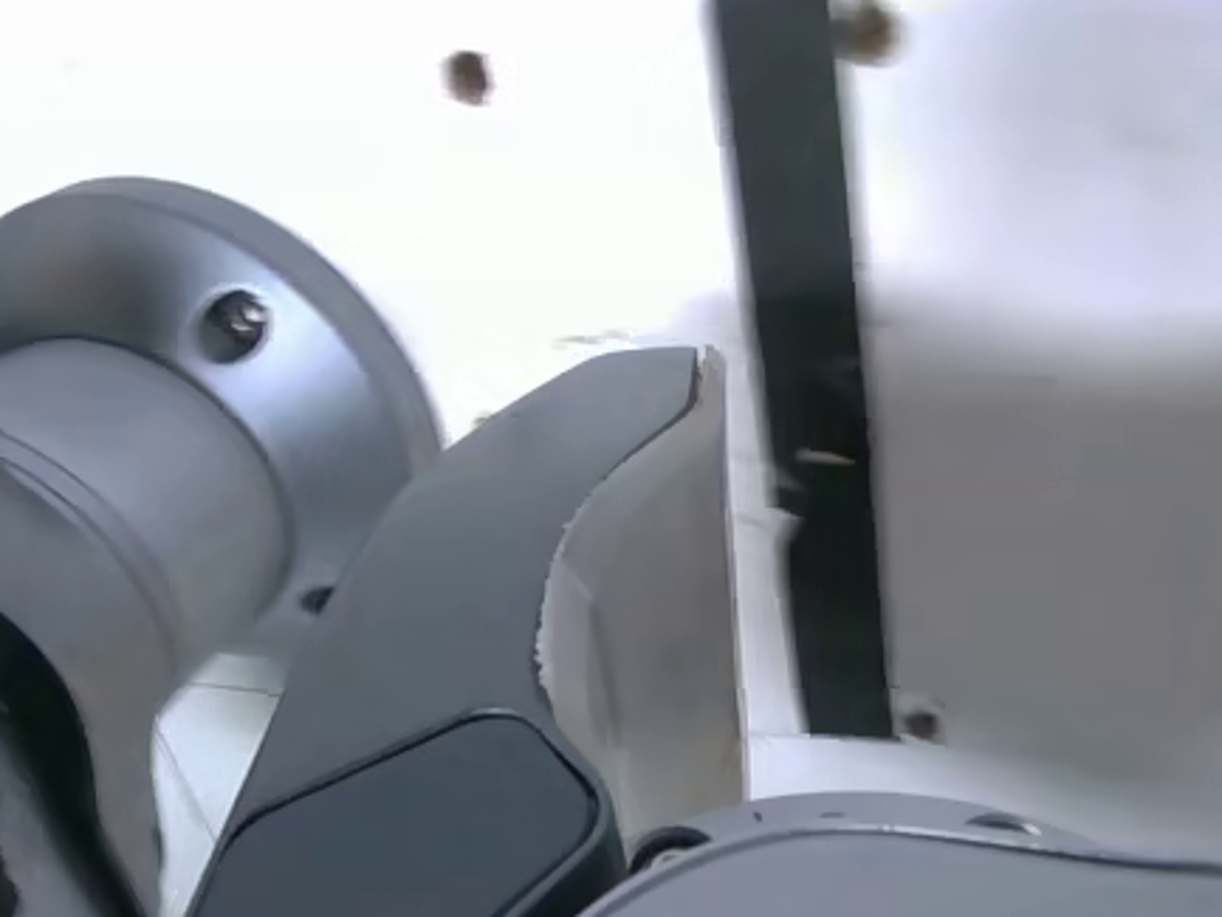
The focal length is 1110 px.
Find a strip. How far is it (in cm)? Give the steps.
Position in the image: (805, 351)
Endpoints: (758, 359), (862, 351)
Size in pixels = √((862 − 758)² + (359 − 351)²) = 104 px
Real size ≈ 1.8 cm
Depth = focal length × real size / size in pixels = 1110 × 1.8 / 104 = 19.2 cm
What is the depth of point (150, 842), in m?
0.180
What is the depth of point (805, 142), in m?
0.173
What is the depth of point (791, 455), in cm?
20.3
